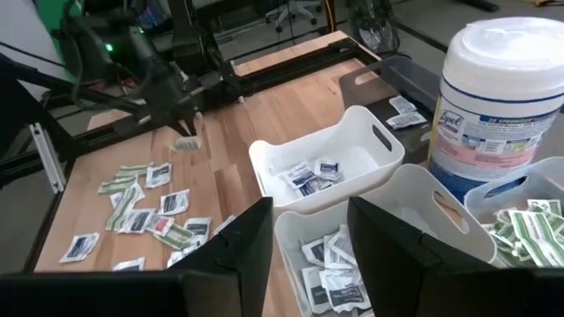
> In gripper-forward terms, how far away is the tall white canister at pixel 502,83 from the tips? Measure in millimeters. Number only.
156
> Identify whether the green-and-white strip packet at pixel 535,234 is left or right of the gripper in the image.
right
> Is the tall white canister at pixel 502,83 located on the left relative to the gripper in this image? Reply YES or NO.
NO.
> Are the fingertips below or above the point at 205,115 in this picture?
Below.
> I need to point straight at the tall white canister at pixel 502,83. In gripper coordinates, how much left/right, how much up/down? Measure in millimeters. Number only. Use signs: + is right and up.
175, 31
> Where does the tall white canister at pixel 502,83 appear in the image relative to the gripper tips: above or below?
Above.
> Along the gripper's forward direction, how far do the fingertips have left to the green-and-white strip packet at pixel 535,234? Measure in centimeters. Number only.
15.4
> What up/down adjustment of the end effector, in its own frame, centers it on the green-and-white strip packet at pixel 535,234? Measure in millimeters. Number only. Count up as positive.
-124
